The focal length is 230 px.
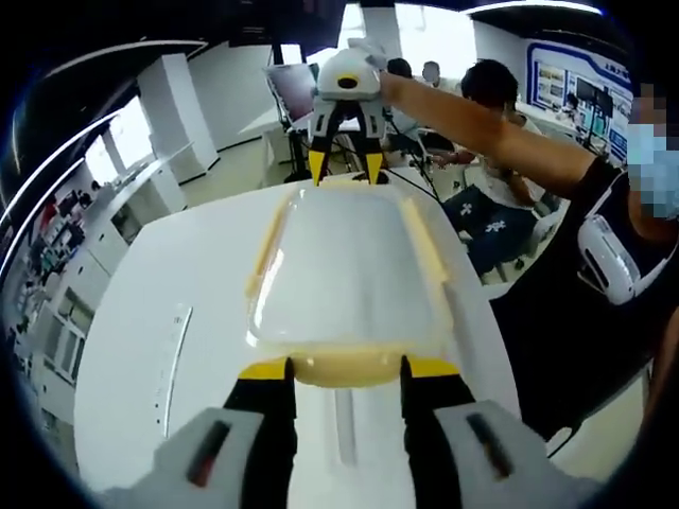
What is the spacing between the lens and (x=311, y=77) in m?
0.711

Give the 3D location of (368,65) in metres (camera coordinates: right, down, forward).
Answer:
(0.027, -0.217, 0.189)

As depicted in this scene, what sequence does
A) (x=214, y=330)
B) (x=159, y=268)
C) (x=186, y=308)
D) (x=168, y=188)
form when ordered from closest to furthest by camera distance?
1. (x=214, y=330)
2. (x=186, y=308)
3. (x=159, y=268)
4. (x=168, y=188)

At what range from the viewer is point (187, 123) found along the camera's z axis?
2.557 m

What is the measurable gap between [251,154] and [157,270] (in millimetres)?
3499

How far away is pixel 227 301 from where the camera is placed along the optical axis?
0.388 metres

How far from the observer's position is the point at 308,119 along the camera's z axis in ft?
2.173

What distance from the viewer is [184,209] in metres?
2.368

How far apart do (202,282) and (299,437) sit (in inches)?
15.16

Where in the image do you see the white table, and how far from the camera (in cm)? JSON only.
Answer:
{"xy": [160, 275], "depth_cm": 47.3}

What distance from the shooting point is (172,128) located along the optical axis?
2.459m

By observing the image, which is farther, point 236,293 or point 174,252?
point 174,252

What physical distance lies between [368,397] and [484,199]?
94.6cm

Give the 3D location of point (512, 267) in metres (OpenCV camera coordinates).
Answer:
(1.107, 0.096, 1.172)

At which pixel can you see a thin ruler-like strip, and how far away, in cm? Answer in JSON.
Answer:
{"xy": [172, 354], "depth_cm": 30.9}

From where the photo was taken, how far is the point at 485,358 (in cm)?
25.1

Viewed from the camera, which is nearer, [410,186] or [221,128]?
[410,186]

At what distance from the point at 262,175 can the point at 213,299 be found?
2509mm

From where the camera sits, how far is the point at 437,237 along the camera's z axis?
434 mm

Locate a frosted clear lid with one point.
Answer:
(345, 270)
